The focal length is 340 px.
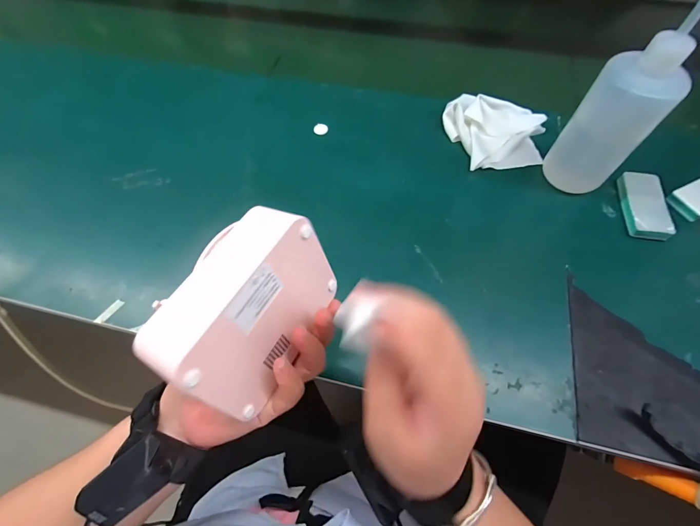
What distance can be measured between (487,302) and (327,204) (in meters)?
0.227

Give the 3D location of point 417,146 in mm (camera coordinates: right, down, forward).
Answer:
(97, -167, 487)

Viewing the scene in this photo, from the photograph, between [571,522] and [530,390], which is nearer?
[530,390]

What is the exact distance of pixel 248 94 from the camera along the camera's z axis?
1.773 ft

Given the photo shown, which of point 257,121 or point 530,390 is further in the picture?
point 257,121

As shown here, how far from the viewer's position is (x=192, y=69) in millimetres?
578

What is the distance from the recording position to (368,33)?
2.747 ft

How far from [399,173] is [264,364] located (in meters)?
0.323

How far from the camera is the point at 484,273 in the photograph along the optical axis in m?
0.387

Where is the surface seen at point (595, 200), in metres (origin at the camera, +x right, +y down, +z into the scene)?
(0.315, -0.080, 0.436)

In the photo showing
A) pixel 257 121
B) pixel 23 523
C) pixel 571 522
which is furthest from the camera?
pixel 571 522

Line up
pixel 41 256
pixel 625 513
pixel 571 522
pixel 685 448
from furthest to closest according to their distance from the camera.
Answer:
1. pixel 571 522
2. pixel 625 513
3. pixel 41 256
4. pixel 685 448

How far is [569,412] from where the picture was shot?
0.319m

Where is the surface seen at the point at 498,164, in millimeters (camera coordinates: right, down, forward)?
(200, -133, 459)

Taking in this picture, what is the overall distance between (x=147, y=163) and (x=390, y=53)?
66.0cm

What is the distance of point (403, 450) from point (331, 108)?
48.5 cm

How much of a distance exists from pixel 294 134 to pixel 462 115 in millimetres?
241

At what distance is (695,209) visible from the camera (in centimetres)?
40.5

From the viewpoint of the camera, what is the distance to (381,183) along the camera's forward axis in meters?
0.458

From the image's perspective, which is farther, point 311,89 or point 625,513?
point 625,513

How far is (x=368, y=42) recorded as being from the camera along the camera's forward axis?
33.60 inches

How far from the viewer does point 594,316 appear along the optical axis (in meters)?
0.355

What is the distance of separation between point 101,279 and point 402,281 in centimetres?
35.2
